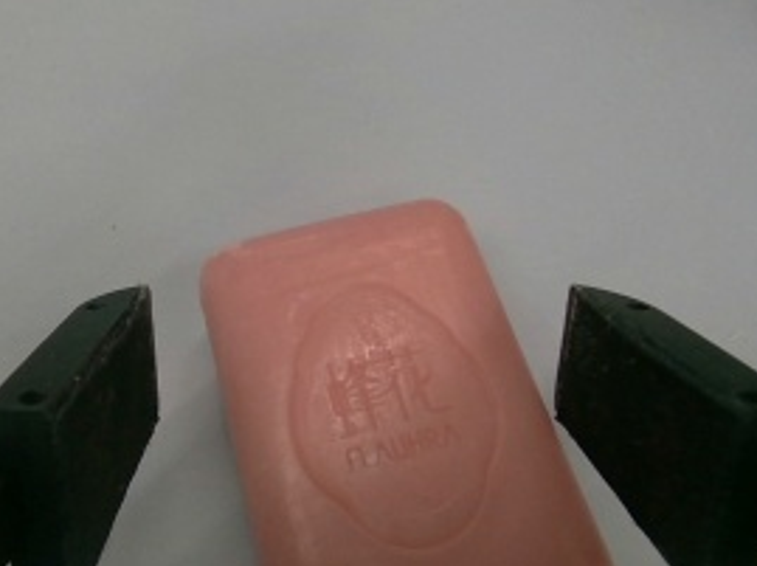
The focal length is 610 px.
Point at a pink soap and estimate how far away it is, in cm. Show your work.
Pixel: (423, 527)
Endpoints: (242, 472), (542, 404)
Size in pixels = sqrt((542 - 242)**2 + (472 - 404)**2) = 308 px
Actual size ~ 5.0 cm
Distance from the camera = focal length * actual size / size in pixels = 610 * 5.0 / 308 = 9.9 cm
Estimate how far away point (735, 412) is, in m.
0.065
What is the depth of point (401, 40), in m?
0.169
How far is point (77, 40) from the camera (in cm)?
17.3
